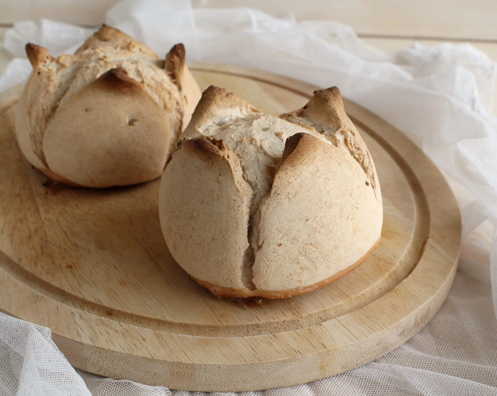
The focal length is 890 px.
Quick one: the round crusty bread loaf at [270, 198] or the surface at [389, 219], which is farther out from the camera?

The surface at [389, 219].

Quick one: the surface at [333, 214] or the surface at [27, 100], which is farther out from the camera?

The surface at [27, 100].

Please give distance of the round crusty bread loaf at [270, 198] from the surface at [124, 230]. Give it in m. A rough figure will do.

0.13 metres.

Judge whether the surface at [124, 230] lies more than 1 metre away from the camera.

Nope.

